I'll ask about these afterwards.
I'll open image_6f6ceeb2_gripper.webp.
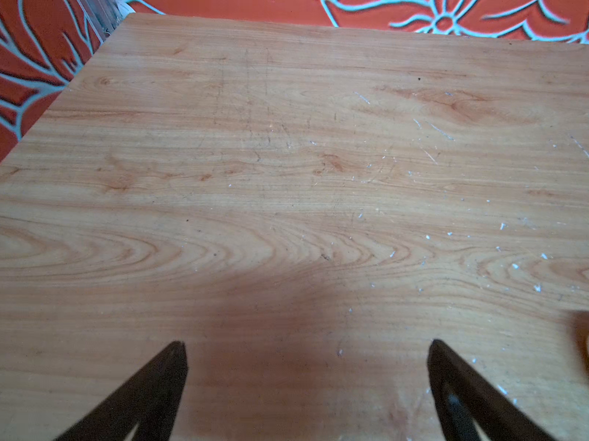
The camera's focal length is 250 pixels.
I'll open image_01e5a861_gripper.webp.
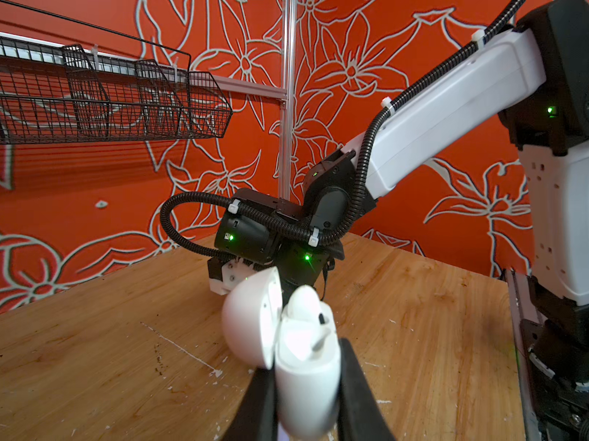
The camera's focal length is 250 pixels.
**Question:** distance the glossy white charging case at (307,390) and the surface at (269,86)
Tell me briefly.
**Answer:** It comes to 0.855 m.

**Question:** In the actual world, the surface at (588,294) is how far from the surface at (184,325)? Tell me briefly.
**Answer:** Roughly 0.560 m.

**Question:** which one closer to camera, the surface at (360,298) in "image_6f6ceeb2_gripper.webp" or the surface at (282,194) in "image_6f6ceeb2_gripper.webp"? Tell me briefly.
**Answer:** The surface at (360,298) in "image_6f6ceeb2_gripper.webp" is the nearer one.

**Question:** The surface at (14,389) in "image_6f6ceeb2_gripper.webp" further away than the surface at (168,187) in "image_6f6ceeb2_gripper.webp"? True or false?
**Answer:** false

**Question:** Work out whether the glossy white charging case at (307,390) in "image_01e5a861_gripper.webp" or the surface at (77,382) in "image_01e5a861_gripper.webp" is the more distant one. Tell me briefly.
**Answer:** The surface at (77,382) in "image_01e5a861_gripper.webp", I'd say.

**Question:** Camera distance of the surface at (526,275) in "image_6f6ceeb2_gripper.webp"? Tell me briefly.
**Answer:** 0.174 m.

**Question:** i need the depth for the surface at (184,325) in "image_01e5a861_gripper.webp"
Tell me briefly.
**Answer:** The surface at (184,325) in "image_01e5a861_gripper.webp" sits about 0.425 m away.

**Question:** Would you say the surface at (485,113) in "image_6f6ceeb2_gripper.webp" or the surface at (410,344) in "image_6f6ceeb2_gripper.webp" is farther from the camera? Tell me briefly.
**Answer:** My answer is the surface at (485,113) in "image_6f6ceeb2_gripper.webp".

